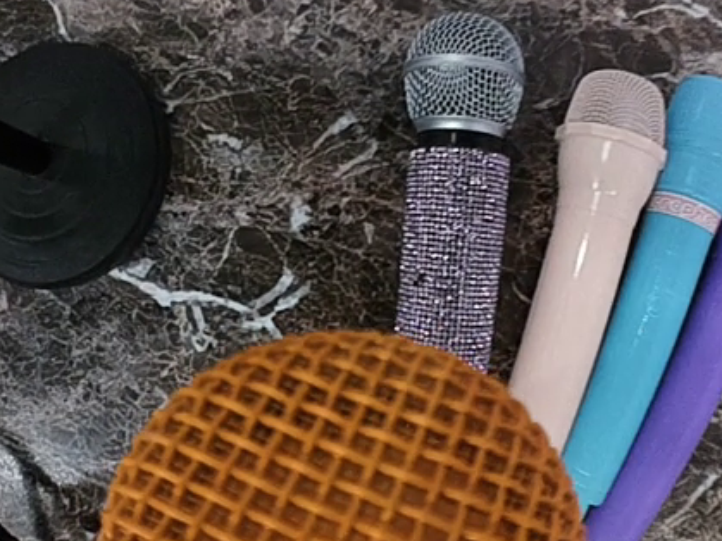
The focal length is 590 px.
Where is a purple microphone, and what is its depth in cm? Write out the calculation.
Pixel: (464, 69)
Edge pixels: (406, 189), (508, 193)
Apparent size = sqrt((508 - 406)^2 + (193 - 189)^2) = 102 px
Physical size ≈ 3.9 cm
Depth = focal length * physical size / apparent size = 590 * 3.9 / 102 = 22.6 cm
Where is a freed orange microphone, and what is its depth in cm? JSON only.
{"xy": [342, 498], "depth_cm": 6.8}
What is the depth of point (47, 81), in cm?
23.8
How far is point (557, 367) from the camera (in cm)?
22.7
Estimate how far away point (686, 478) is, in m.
0.260
